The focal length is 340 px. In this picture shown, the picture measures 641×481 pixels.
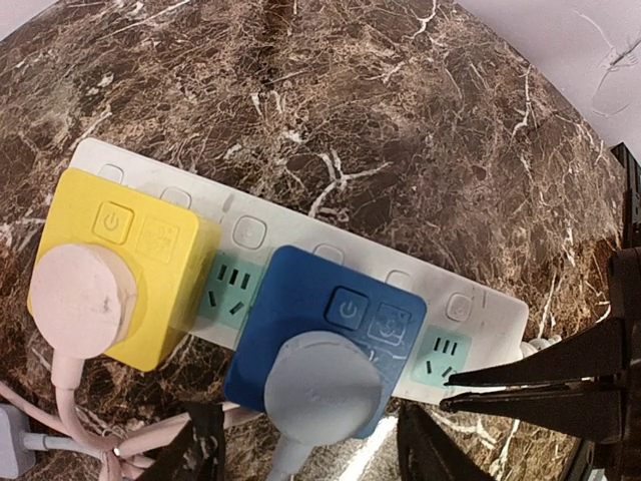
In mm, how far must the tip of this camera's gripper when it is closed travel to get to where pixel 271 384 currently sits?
19

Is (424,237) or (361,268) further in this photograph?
(424,237)

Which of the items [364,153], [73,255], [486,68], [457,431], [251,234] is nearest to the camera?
[73,255]

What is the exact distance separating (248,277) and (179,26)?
0.820 feet

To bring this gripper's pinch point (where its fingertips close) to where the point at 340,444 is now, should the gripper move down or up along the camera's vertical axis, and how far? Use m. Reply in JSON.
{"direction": "down", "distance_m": 0.071}

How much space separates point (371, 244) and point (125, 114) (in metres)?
0.20

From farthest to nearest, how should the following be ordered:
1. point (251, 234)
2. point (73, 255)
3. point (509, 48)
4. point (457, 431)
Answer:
point (509, 48), point (457, 431), point (251, 234), point (73, 255)

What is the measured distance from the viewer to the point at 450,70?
0.32 meters

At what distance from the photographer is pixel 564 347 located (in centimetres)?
10.2

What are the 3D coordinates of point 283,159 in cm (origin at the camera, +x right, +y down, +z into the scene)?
(-2.0, -5.8, 23.8)

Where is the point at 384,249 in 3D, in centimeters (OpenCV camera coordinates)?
(3.9, 0.4, 18.2)

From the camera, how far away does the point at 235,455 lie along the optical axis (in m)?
0.07

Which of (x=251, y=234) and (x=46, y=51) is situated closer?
(x=251, y=234)

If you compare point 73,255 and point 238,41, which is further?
point 238,41

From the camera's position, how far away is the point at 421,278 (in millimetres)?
183

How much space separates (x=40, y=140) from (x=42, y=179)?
0.119 ft

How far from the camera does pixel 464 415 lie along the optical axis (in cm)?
21.0

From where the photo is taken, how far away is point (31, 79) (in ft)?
0.68

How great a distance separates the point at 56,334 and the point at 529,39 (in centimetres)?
64.6

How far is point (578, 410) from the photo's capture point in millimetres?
90

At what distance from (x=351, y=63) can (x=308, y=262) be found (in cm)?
24.6

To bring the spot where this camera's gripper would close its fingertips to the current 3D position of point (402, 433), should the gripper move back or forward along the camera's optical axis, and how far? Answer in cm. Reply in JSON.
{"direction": "back", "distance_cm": 1.7}

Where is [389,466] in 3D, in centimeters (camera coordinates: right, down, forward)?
(5.1, 14.7, 18.9)

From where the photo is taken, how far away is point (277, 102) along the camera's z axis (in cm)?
25.2

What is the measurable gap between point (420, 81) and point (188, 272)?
0.29 metres

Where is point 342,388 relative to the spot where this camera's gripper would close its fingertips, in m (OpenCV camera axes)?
(0.006, -0.012, 0.001)

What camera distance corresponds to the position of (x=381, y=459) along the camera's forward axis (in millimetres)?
189
